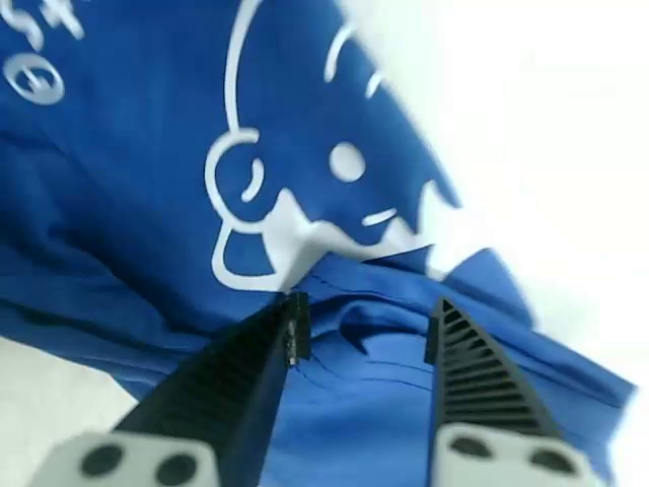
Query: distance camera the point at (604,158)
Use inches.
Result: Approx. 6.2 in
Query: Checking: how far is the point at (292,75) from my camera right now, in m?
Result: Approx. 0.140 m
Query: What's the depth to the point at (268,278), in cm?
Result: Approx. 15.7 cm
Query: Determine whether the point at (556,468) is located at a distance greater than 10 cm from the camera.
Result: No
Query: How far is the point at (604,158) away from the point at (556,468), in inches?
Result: Approx. 4.8 in
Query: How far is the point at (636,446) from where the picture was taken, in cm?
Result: Approx. 18.8 cm
